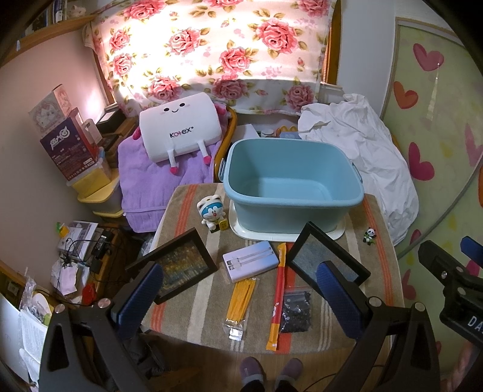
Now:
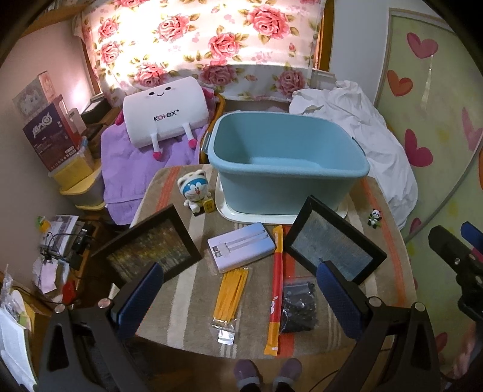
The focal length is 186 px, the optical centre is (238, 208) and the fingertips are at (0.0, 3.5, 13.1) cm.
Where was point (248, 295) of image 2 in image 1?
[255, 301]
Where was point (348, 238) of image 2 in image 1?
[339, 259]
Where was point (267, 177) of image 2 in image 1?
[272, 207]
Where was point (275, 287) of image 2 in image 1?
[277, 295]
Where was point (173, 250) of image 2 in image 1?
[194, 264]
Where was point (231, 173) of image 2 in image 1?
[243, 204]
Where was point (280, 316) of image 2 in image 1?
[280, 319]
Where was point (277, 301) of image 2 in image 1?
[278, 306]
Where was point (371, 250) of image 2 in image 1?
[357, 269]
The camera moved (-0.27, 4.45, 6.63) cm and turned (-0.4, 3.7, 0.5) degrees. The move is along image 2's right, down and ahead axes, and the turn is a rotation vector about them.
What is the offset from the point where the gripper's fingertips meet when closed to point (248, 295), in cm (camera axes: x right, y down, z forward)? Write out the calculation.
Same point in image 1: (255, 301)
Lens distortion: small
Without the rotation = (255, 301) rotated by (0.4, -3.7, -0.5) degrees = (244, 299)
Shift in x = 244 − 248 = -4 px, too small to triangulate
Depth ≈ 32.5 cm
Right of the camera ≈ 2.1 cm
Down from the camera ≈ 16.4 cm
Offset = (right, down, depth) − fingertips = (2.1, 16.4, 32.5) − (0.0, 3.5, 13.1) = (2.1, 12.9, 19.4) cm
Between the fingers? no
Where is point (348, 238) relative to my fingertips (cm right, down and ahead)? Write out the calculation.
Same point in image 1: (339, 259)
Lens distortion: large, but it has little effect on this depth
Without the rotation = (339, 259) rotated by (0.4, -3.7, -0.5) degrees = (324, 255)
Shift in x = 324 − 348 = -24 px
Pixels from centre = 324 − 238 = 86 px
Depth = (focal length × move right − pixels from centre × move ahead) / shift = (186 × (-0.27) − 86 × 6.63) / (-24) = (-50.22 − 570.18) / (-24) = -620.4 / (-24) = 25.8 cm
Right of the camera ≈ 17.7 cm
Down from the camera ≈ 4.9 cm
Offset = (right, down, depth) − fingertips = (17.7, 4.9, 25.8) − (0.0, 3.5, 13.1) = (17.7, 1.4, 12.7) cm
Between the fingers? no
